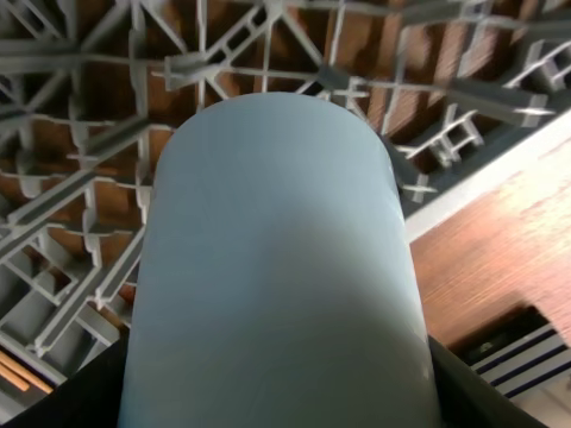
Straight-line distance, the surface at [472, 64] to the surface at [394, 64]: 4.9 cm.
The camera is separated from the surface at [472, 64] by 24.4 cm.
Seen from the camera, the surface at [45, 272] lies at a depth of 27.8 cm.
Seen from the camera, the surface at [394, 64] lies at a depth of 24.1 cm.
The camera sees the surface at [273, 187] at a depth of 8.6 cm.
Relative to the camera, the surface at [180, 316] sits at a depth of 7.5 cm.
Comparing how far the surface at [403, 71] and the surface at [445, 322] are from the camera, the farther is the surface at [445, 322].
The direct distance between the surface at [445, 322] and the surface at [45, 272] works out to 31.6 cm.
